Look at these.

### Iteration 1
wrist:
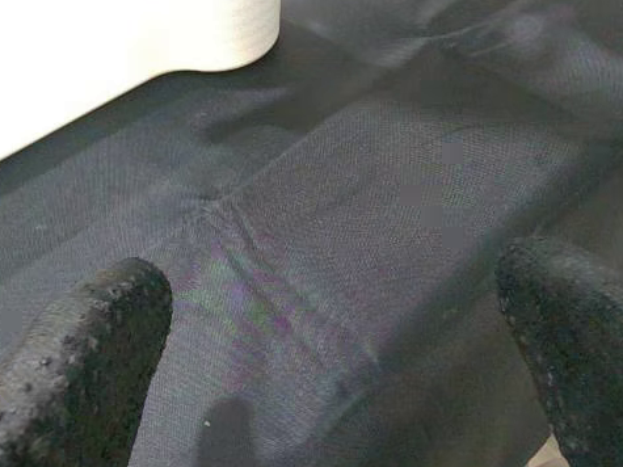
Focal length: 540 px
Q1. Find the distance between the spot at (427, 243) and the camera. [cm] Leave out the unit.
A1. 20.0

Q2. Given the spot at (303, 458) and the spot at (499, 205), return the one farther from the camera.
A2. spot at (499, 205)


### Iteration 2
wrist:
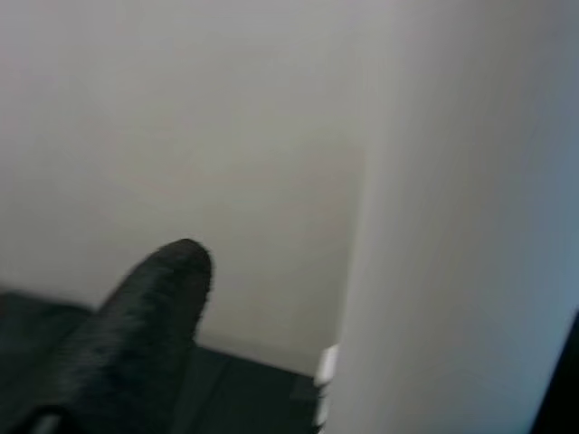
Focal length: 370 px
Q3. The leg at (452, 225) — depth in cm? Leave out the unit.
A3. 5.6

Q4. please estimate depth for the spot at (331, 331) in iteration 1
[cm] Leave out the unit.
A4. 18.0

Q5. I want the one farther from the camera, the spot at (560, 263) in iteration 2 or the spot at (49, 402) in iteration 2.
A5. spot at (560, 263) in iteration 2

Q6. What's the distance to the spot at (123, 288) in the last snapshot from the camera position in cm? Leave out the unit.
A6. 7.6

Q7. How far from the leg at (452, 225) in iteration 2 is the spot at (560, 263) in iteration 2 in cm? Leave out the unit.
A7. 4.5

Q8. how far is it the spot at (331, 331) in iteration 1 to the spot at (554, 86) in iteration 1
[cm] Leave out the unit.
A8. 16.3

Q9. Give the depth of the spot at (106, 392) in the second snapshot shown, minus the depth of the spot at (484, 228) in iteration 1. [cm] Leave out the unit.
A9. -14.2

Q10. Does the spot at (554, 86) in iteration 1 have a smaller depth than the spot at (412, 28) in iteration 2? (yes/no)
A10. no

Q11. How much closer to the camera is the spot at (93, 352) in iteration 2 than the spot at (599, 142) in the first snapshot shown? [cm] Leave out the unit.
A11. 16.6

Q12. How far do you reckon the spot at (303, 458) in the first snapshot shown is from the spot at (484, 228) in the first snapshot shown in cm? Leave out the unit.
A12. 10.6

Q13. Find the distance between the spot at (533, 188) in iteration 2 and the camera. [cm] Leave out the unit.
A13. 7.9

